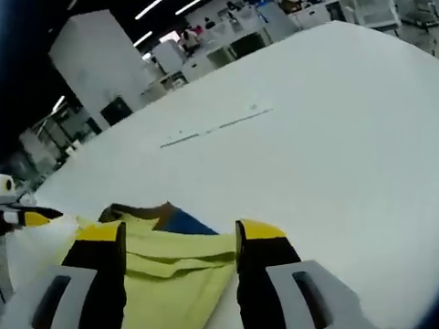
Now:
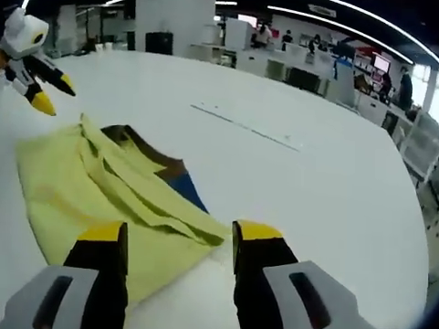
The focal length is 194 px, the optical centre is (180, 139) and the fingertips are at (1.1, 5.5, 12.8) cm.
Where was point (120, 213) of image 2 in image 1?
[136, 280]
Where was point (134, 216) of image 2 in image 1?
[150, 277]
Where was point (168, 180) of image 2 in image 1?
[166, 228]
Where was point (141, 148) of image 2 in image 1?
[135, 215]
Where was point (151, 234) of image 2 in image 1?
[171, 284]
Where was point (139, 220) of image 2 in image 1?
[156, 278]
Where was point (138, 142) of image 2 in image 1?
[130, 211]
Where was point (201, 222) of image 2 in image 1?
[211, 248]
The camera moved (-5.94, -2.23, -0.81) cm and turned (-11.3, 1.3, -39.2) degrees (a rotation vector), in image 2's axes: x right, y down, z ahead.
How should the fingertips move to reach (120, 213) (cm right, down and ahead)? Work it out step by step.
In image 1: (136, 280)
Lens distortion: too large to triangulate
Estimated depth ≈ 19.8 cm
Right of the camera ≈ -6.7 cm
Down from the camera ≈ 8.3 cm
Offset = (right, down, depth) − fingertips = (-6.7, 8.3, 19.8) − (1.1, 5.5, 12.8) = (-7.8, 2.8, 7.0) cm
Between the fingers? no
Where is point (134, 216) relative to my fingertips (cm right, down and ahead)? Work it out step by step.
In image 1: (150, 277)
Lens distortion: too large to triangulate
Estimated depth ≈ 19.5 cm
Right of the camera ≈ -4.9 cm
Down from the camera ≈ 8.4 cm
Offset = (right, down, depth) − fingertips = (-4.9, 8.4, 19.5) − (1.1, 5.5, 12.8) = (-6.0, 2.9, 6.7) cm
Between the fingers? no
